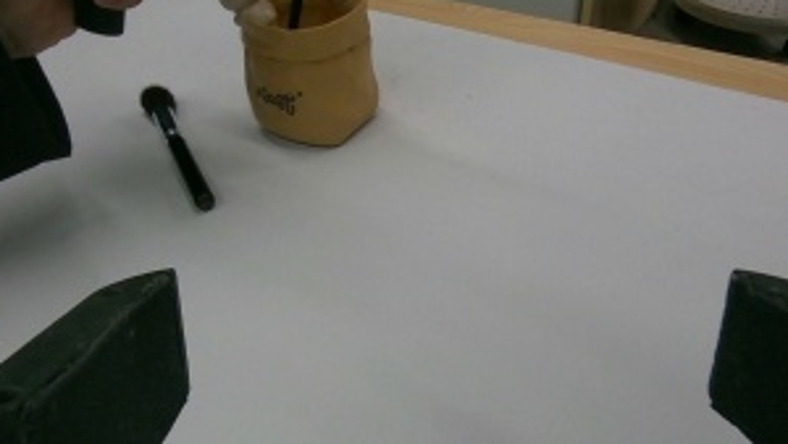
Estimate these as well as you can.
| the tan cloth pot depth estimate | 32.1 cm |
| greater camera distance (the black makeup brush at (158, 103), the handle at (103, 22)) | the black makeup brush |
| the tan cloth pot grip opening | 7.7 cm |
| distance between the tan cloth pot at (308, 64) and the black makeup brush at (158, 103) | 14.1 cm |
